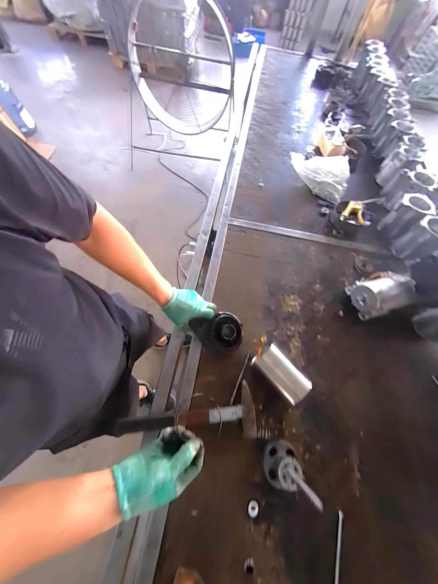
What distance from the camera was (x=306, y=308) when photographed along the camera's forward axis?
2.126 feet

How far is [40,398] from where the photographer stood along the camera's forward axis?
214 mm

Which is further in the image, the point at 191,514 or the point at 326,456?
the point at 326,456

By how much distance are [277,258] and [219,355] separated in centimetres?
40.5

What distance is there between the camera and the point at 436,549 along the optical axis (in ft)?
1.445

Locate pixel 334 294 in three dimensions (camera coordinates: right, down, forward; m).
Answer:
(0.401, 0.008, 0.672)

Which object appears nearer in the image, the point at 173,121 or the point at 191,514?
the point at 191,514

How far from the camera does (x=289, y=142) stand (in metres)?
1.007

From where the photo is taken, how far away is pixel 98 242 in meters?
0.369

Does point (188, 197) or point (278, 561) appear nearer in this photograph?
point (278, 561)

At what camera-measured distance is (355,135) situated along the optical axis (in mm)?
1013

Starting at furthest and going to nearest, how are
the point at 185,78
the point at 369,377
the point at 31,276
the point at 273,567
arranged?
1. the point at 185,78
2. the point at 369,377
3. the point at 273,567
4. the point at 31,276

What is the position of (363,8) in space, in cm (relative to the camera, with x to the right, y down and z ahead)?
(92.1, -180.8, 123.0)

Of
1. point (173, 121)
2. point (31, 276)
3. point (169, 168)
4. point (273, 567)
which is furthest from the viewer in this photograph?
point (169, 168)

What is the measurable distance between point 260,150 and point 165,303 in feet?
3.126

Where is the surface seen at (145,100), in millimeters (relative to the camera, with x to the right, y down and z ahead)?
(-648, -1679, 1695)

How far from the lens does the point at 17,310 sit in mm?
187

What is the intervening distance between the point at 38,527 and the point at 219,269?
62.2cm

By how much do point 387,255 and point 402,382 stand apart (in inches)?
18.38

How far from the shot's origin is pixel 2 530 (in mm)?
233

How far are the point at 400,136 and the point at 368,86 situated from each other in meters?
0.573

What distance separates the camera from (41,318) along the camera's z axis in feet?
0.691

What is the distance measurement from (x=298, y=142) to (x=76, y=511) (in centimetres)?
144.2
